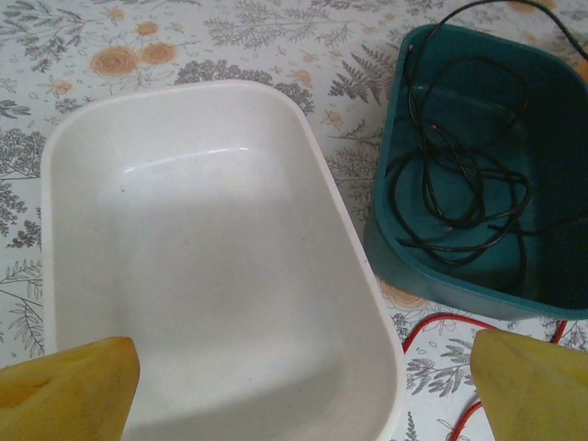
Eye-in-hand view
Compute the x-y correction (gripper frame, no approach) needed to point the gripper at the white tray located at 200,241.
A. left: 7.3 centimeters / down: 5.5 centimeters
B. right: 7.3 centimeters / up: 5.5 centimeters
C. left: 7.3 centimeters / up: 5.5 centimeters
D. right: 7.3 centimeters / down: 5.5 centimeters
A
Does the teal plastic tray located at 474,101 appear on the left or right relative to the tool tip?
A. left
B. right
B
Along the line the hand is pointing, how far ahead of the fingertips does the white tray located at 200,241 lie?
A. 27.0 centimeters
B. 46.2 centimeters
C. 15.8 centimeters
C
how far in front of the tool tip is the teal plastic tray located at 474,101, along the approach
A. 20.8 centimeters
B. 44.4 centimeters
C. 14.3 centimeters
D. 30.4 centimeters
D
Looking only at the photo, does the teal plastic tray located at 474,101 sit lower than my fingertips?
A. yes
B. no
B
